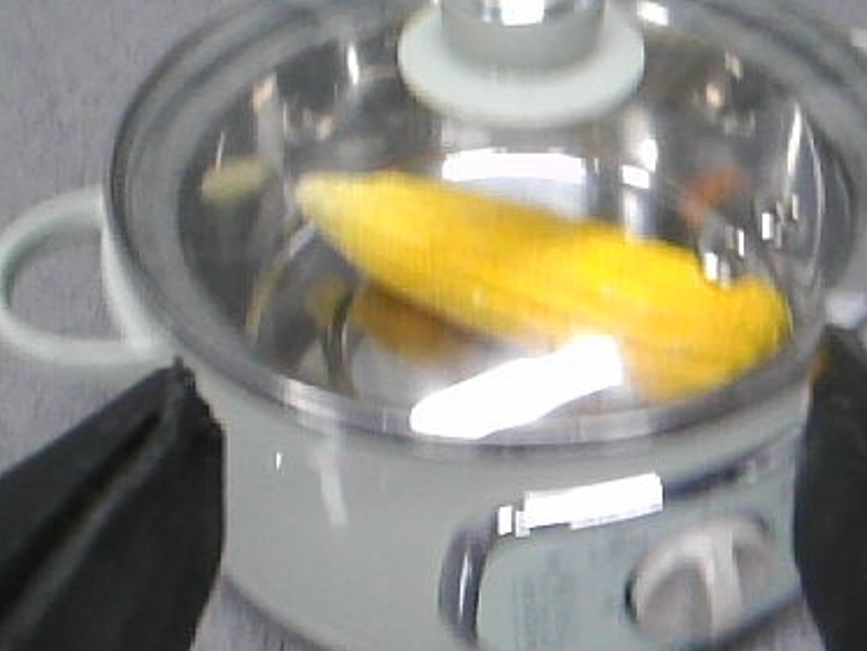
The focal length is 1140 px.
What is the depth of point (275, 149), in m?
0.394
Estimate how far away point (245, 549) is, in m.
0.319
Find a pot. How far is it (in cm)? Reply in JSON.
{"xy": [507, 459], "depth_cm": 25.6}
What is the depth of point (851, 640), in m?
0.104
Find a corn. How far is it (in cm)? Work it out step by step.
Pixel: (528, 275)
Opposite edges: (512, 341), (559, 217)
Size in pixels = √((559 − 512)² + (341 − 217)²) = 133 px
Real size ≈ 4.3 cm
Depth = focal length × real size / size in pixels = 1140 × 4.3 / 133 = 36.9 cm
